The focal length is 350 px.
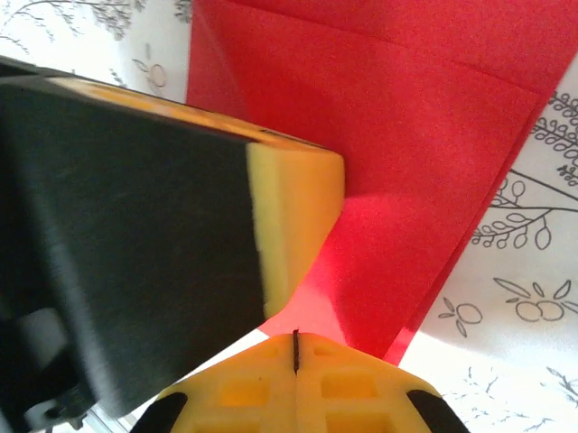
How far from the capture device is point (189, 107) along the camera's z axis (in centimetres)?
8.3

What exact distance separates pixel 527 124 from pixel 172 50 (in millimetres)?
102

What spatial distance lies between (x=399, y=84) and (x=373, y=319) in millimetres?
65

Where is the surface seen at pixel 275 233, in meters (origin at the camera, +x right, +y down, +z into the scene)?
(-0.003, 0.003, 0.064)

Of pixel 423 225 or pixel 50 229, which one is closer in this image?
pixel 50 229

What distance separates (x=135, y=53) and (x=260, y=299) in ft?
0.345

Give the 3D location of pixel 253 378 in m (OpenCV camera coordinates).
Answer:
(-0.008, 0.032, 0.070)

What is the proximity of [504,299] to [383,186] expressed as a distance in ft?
0.126

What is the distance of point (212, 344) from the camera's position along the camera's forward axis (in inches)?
2.61

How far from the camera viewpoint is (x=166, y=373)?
64mm

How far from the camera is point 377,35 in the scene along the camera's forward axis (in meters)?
0.077

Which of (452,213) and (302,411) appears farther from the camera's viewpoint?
(452,213)

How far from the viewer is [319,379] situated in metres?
0.068

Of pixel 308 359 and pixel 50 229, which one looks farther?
pixel 308 359

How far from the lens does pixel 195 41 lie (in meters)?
0.107

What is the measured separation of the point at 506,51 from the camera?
65 mm

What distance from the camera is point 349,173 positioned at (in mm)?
92

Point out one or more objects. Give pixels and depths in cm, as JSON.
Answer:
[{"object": "paper", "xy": [406, 153], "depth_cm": 8.2}]
